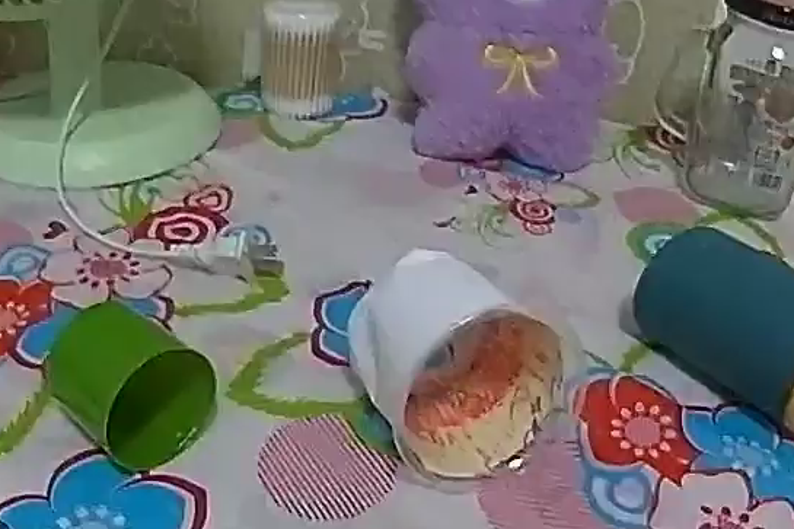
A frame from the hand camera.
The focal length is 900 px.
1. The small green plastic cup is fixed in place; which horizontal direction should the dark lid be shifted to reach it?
left
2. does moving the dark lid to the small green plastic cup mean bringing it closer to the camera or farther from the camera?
closer
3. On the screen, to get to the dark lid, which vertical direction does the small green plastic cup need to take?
up
